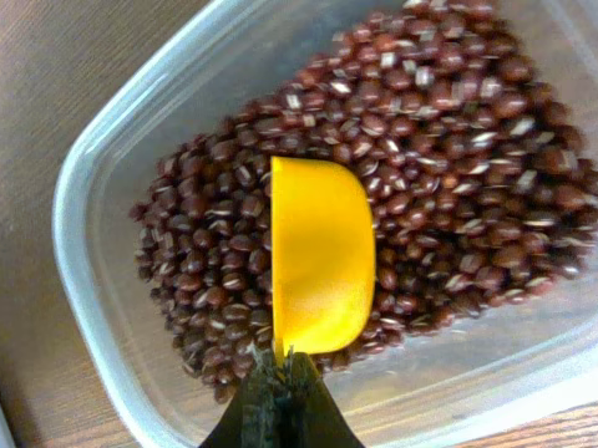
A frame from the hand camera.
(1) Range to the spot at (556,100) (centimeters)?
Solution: roughly 10.1cm
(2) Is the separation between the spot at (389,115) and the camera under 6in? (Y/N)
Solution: Y
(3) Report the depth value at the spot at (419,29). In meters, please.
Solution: roughly 0.110m
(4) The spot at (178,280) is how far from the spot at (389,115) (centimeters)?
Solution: roughly 8.9cm
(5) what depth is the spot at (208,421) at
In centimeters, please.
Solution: roughly 12.9cm
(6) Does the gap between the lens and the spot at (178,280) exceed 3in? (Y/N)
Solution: Y
